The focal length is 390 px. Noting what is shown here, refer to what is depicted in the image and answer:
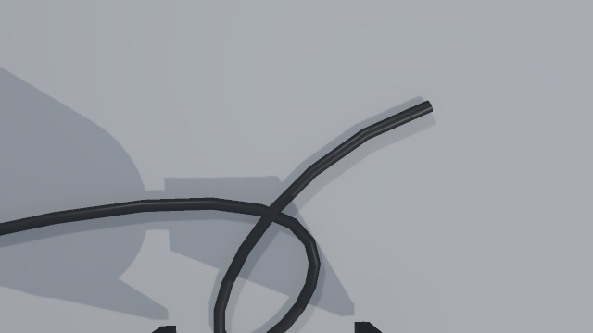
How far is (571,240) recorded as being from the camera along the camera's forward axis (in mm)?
134

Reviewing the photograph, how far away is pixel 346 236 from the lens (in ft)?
0.435

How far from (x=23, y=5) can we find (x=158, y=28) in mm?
41

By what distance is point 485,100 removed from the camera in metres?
0.125

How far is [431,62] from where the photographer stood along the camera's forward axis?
123 millimetres

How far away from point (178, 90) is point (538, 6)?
0.377 ft

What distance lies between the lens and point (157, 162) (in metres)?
0.127

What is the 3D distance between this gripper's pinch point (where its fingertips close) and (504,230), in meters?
0.088

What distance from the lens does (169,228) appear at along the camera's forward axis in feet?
0.431

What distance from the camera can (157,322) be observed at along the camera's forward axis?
0.137 meters

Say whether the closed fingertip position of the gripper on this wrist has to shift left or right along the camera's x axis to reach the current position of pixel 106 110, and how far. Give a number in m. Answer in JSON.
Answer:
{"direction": "left", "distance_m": 0.050}

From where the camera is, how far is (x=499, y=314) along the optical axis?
13.9cm

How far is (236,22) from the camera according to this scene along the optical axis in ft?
0.393

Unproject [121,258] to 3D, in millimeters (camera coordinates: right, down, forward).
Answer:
(-60, 31, 133)

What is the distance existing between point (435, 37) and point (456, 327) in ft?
0.330

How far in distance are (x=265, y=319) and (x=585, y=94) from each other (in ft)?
0.426

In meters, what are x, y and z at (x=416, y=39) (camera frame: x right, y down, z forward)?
(0.037, -0.040, 0.121)

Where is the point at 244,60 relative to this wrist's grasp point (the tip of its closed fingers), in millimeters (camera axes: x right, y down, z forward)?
(-6, -88, -10)

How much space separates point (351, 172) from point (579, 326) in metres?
0.101

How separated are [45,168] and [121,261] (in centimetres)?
3.9

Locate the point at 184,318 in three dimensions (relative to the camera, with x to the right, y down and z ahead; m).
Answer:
(-0.039, 0.054, 0.137)
